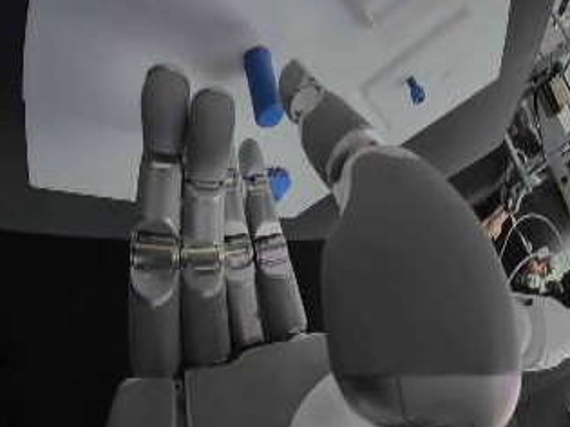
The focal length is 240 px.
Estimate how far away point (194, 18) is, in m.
0.11
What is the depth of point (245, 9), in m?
0.12
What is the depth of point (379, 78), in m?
0.20
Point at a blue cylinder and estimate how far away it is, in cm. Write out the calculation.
Pixel: (268, 107)
Opposite edges: (254, 47), (271, 125)
Size in pixels = √((271 - 254)² + (125 - 47)²) = 80 px
Physical size ≈ 4.2 cm
Depth = focal length · physical size / size in pixels = 240 · 4.2 / 80 = 12.6 cm
